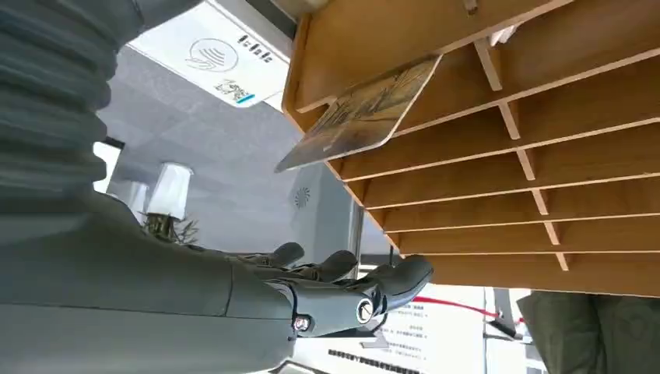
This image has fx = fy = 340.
[INFO] deeper object, the wooden slotted rack at column 545, row 157 vs point column 442, row 251: Point column 442, row 251
[INFO] point column 524, row 215 depth value: 18 centimetres
[INFO] depth to point column 454, row 241: 22 centimetres
